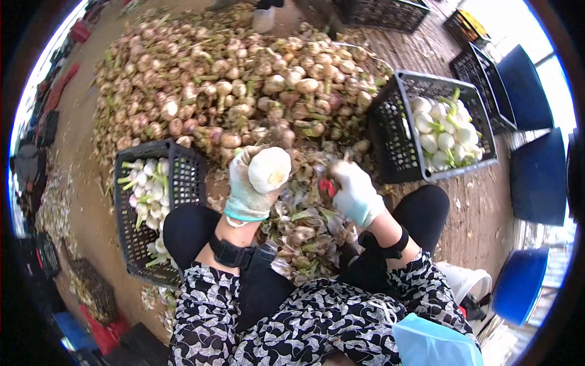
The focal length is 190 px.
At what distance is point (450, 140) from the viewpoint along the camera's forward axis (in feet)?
1.317

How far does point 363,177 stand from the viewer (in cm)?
31.4

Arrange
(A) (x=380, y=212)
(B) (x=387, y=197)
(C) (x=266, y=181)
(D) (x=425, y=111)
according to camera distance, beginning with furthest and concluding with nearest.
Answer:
(B) (x=387, y=197), (D) (x=425, y=111), (A) (x=380, y=212), (C) (x=266, y=181)

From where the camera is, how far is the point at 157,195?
50.4 cm

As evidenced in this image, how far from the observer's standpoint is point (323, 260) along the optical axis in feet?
1.820

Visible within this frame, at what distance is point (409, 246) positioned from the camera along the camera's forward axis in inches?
10.19

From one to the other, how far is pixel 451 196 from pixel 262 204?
743 mm

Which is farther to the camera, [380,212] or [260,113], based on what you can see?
[260,113]

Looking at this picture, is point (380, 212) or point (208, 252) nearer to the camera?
point (208, 252)

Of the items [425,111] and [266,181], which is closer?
[266,181]

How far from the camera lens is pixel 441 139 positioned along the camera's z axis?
416 mm

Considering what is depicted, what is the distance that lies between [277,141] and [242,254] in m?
0.182

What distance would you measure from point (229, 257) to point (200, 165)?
48.0 centimetres

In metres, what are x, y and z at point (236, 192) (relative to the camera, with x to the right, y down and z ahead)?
(-0.081, 0.023, 0.250)

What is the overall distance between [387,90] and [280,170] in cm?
44.5

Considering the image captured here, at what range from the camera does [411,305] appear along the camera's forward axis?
211mm

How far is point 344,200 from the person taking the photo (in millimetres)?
285

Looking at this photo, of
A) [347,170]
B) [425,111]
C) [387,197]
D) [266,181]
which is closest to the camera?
[266,181]

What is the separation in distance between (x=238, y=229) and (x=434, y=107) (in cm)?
64.6

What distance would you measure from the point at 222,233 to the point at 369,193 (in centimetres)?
23.7

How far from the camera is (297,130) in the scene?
0.648 metres

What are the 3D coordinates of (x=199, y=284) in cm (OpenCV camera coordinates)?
(-14.3, 16.2, 21.8)

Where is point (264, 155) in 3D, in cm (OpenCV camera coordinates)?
(-3.9, -2.5, 23.4)
